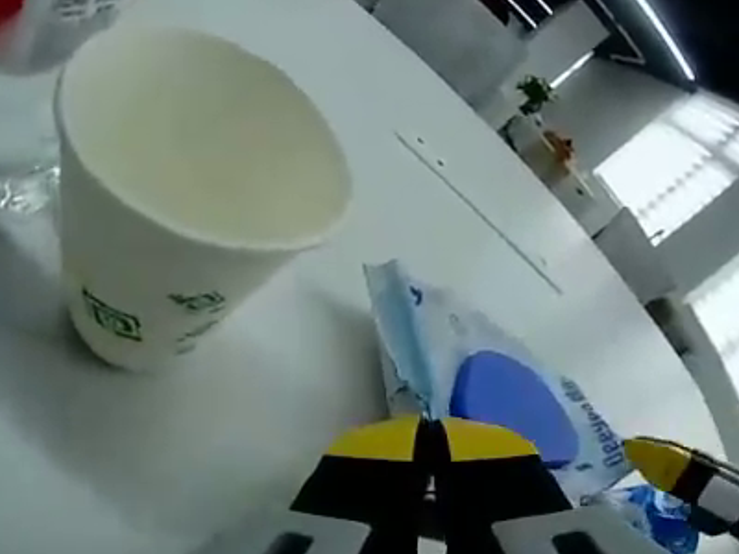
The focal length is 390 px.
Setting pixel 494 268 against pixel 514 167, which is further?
pixel 514 167

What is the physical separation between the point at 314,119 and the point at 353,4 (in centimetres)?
75.0

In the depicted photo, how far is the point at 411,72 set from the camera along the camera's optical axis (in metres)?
0.585

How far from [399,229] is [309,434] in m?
0.166

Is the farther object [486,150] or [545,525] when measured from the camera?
[486,150]

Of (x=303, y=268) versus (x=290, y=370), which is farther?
(x=303, y=268)

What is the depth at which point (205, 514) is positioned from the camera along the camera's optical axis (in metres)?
0.097

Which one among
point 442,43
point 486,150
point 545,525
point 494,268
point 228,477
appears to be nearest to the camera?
point 545,525

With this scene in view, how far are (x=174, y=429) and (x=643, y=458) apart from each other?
246mm

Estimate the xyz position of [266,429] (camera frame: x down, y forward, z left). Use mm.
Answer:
(54, 130, 38)

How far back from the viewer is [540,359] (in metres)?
0.294

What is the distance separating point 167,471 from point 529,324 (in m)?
0.299

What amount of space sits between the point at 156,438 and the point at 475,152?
1.813 ft

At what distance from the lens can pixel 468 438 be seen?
0.311 ft

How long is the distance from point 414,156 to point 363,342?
23.9cm

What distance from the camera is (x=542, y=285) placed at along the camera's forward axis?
0.399 meters

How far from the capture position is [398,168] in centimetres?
32.4

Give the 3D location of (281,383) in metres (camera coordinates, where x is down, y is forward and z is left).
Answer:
(0.041, 0.145, 0.035)

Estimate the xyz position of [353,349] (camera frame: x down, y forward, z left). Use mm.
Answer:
(34, 179, 8)

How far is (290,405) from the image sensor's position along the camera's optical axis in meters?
0.142

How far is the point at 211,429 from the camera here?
0.116m

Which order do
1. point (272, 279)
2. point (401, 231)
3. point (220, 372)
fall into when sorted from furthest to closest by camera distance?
point (401, 231) → point (272, 279) → point (220, 372)

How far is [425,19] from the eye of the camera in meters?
1.025
